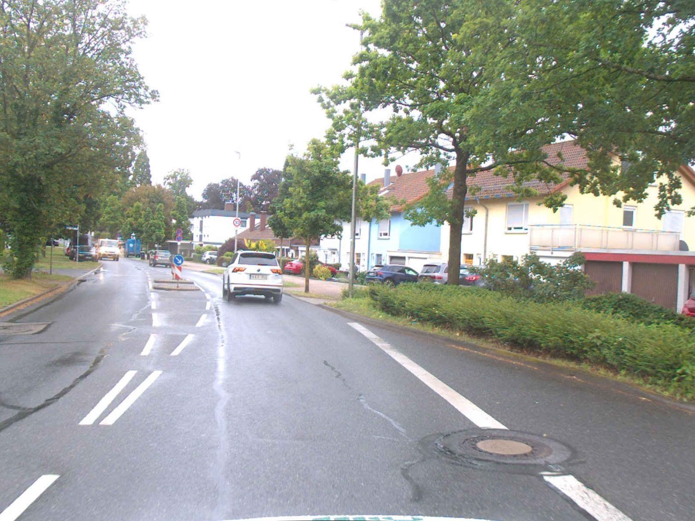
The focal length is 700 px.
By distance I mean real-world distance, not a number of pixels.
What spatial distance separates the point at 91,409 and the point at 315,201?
2424 centimetres

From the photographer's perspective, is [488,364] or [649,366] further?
[488,364]

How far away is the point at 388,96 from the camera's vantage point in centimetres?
1890

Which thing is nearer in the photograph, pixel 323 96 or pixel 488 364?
pixel 488 364

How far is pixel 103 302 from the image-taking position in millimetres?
21343

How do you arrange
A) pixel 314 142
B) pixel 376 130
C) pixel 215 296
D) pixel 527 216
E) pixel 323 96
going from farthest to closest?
pixel 527 216 → pixel 314 142 → pixel 215 296 → pixel 376 130 → pixel 323 96

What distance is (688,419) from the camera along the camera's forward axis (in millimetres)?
7023

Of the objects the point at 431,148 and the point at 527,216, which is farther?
the point at 527,216

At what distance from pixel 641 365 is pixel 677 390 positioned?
0.71 metres

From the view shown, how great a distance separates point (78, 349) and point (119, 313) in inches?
256

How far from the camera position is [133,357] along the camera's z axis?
406 inches

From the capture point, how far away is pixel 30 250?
25982 millimetres

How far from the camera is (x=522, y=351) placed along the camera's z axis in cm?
1116

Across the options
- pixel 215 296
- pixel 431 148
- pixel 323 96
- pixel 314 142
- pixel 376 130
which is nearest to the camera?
pixel 323 96

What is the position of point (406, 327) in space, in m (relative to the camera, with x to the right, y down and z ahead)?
(1.21, 1.31, 14.38)

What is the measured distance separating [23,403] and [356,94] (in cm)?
1317

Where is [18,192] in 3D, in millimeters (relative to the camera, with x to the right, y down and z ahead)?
(-12083, -2382, 25465)

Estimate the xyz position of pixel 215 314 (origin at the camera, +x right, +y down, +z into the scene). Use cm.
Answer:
(-342, 134, 1805)

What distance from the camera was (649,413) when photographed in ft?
23.9

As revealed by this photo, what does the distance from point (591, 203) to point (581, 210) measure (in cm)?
73

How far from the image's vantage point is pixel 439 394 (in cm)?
809

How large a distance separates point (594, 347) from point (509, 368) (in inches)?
46.3

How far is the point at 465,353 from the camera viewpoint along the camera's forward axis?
11.5 metres
